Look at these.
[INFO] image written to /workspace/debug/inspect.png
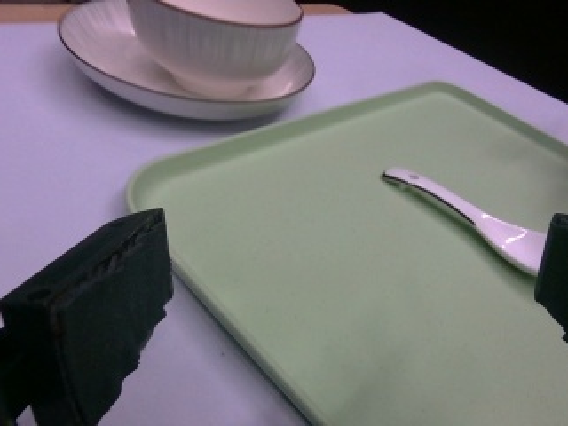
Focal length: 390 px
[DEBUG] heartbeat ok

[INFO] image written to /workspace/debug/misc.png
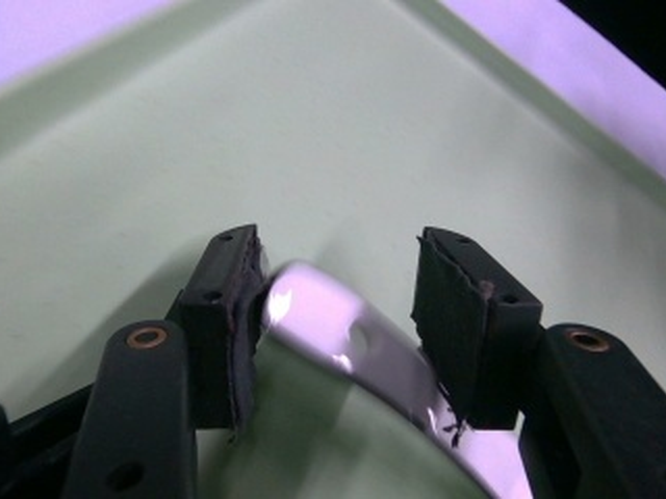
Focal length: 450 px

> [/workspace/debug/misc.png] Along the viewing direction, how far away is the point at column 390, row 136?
Somewhere near 17.3 centimetres.
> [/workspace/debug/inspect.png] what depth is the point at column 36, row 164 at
20.7 centimetres, roughly.
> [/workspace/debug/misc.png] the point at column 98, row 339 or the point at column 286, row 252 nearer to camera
Should be the point at column 98, row 339.
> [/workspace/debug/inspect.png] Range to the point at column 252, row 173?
23.4 centimetres, roughly.
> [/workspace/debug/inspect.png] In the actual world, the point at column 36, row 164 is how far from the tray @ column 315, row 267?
approx 15.1 centimetres
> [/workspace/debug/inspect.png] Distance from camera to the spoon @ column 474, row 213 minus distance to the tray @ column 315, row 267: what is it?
Around 4.3 centimetres deeper.
